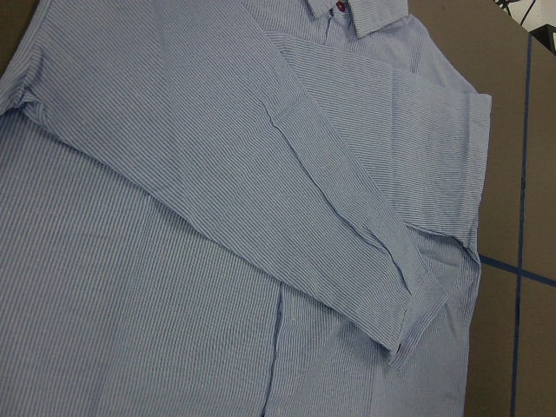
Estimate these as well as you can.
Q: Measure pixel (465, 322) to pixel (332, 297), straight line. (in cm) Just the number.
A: 21.6
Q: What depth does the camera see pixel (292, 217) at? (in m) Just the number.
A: 0.378
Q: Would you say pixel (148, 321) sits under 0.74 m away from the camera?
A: Yes.
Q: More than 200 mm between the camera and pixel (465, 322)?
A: Yes.
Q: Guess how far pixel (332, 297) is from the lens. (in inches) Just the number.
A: 15.4
